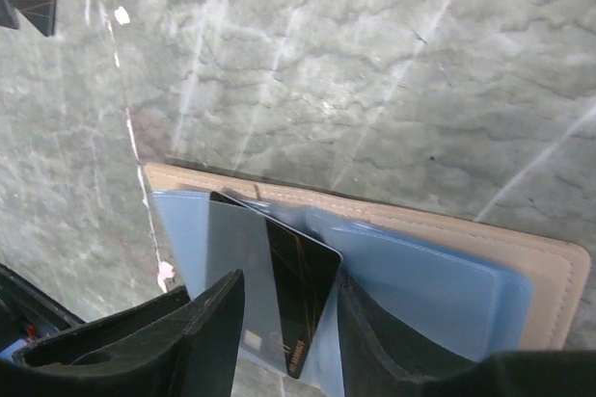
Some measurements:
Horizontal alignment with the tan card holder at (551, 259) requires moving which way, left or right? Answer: right
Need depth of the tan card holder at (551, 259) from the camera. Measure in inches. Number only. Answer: 4.3
